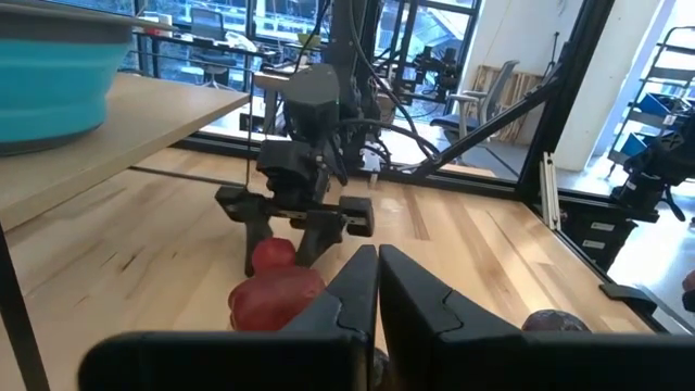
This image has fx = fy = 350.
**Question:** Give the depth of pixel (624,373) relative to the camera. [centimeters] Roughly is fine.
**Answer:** 4 cm

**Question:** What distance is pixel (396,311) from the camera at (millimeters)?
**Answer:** 80 mm

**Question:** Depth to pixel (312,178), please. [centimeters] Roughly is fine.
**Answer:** 38 cm

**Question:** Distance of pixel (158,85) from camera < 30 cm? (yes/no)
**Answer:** no

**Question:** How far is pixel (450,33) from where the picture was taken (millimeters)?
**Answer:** 3465 mm

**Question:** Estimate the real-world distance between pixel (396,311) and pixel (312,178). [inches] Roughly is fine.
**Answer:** 12 in

